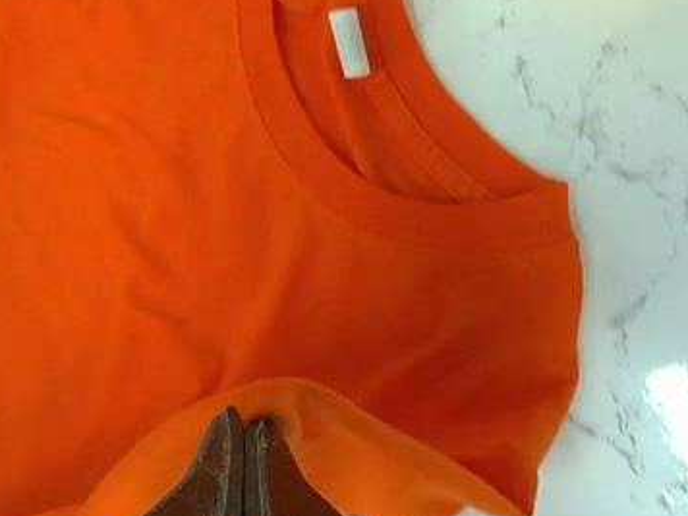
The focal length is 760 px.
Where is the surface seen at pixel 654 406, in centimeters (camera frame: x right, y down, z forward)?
(11.3, 5.5, 28.5)

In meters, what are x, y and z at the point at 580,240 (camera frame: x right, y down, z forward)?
(0.089, -0.006, 0.299)

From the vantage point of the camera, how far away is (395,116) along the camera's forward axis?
1.041ft

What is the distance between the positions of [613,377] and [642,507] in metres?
0.048

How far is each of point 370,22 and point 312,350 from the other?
0.136m

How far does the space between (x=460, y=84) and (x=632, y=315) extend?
11.3 cm

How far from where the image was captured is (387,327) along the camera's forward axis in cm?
31.0

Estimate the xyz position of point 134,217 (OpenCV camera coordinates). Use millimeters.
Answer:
(-99, -19, 353)

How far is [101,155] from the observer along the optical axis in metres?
0.363

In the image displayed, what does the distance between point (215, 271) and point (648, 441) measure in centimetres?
18.7

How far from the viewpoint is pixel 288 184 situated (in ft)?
1.080

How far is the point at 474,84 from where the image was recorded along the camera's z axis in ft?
1.044

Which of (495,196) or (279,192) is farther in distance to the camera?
(279,192)

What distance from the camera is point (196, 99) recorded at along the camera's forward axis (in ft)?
1.141

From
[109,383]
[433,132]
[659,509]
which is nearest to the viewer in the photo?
[659,509]

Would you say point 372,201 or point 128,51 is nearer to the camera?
point 372,201

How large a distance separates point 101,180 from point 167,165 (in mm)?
38

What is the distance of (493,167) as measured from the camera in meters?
0.308

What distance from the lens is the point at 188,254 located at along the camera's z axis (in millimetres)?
341

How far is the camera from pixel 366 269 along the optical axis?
0.315 m

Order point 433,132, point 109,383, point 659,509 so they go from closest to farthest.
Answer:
point 659,509
point 433,132
point 109,383

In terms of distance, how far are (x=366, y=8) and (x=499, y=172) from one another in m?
0.086

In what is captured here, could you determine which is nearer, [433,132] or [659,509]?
[659,509]
